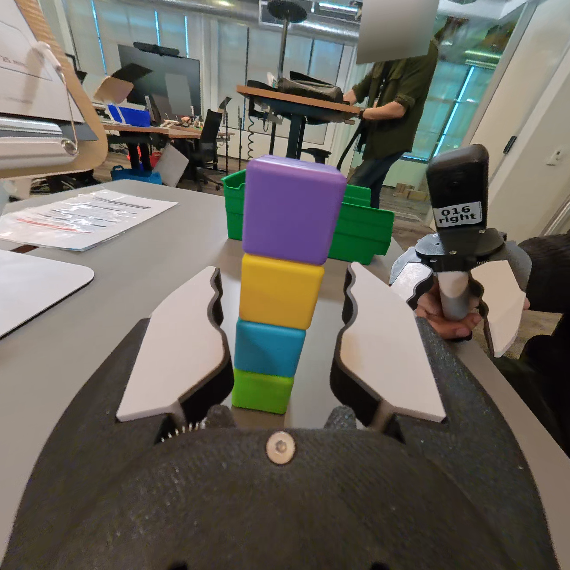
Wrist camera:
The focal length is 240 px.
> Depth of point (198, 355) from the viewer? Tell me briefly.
Close to 7.5 centimetres.
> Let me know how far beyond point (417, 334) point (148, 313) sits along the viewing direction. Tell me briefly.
Close to 16.8 centimetres.
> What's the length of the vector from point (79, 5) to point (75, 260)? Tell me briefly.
Looks like 823.9 centimetres.
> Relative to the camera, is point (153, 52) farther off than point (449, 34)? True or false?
True
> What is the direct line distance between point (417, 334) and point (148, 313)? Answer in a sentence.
My estimate is 25.3 centimetres.
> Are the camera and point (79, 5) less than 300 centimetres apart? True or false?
False
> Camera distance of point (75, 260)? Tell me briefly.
31.1 centimetres from the camera.
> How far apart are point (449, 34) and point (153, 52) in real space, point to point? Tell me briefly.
Around 515.8 centimetres.
